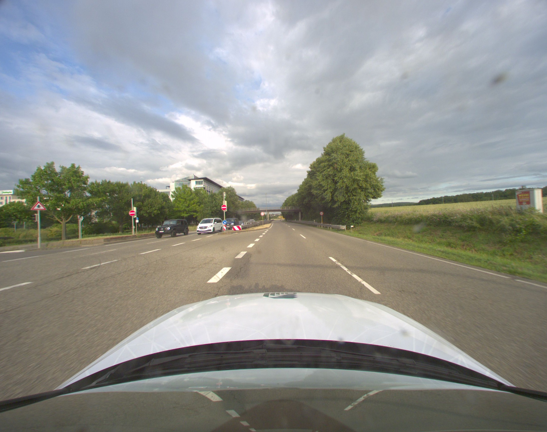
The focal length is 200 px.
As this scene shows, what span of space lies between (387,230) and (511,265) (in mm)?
13202

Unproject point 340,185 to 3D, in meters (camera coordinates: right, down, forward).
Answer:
(7.80, -3.55, 25.18)

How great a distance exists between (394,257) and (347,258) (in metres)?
1.76

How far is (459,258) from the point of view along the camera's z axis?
23.5 feet

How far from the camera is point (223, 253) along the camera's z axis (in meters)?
9.04

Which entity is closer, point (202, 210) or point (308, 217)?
point (202, 210)

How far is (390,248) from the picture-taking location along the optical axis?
391 inches

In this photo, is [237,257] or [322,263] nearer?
[322,263]

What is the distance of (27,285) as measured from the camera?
522cm

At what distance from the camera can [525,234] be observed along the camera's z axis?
28.9 feet

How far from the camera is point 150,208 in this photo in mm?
38302

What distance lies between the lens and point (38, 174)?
25930 millimetres

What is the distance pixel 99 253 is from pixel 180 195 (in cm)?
5027

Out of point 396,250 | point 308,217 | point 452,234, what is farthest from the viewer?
point 308,217

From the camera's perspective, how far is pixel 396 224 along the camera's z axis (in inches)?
734

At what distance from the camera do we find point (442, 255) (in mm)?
7958

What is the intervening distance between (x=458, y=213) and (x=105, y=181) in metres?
49.3

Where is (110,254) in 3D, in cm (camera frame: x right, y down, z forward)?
(-880, 204, 1078)

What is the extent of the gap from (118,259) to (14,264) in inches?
210

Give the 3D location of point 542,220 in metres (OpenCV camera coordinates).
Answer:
(10.85, 0.24, 8.39)

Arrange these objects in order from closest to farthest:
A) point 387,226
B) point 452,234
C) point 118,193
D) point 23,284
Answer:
point 23,284 < point 452,234 < point 387,226 < point 118,193

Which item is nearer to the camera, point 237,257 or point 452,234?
point 237,257

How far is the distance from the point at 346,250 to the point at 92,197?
38.4 meters
